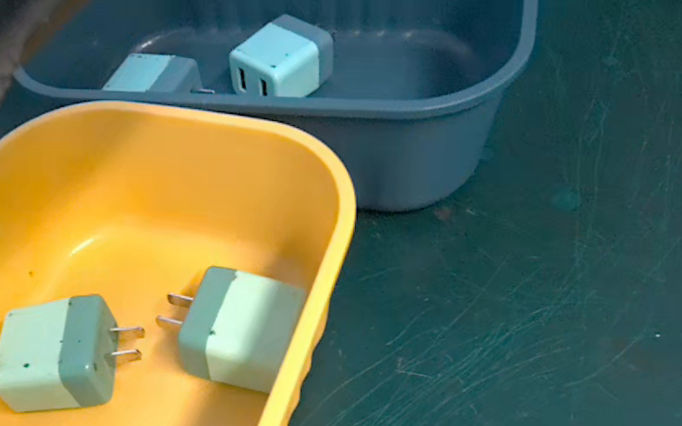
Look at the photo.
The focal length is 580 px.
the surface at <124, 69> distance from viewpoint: 324 mm.
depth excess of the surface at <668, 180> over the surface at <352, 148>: 41 mm.
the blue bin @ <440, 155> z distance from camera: 267 mm.
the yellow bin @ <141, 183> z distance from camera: 266 mm.
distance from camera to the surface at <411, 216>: 288 mm.
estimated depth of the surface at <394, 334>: 246 mm.
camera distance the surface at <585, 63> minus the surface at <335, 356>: 120 mm.
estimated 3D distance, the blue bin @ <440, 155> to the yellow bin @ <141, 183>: 132 mm.
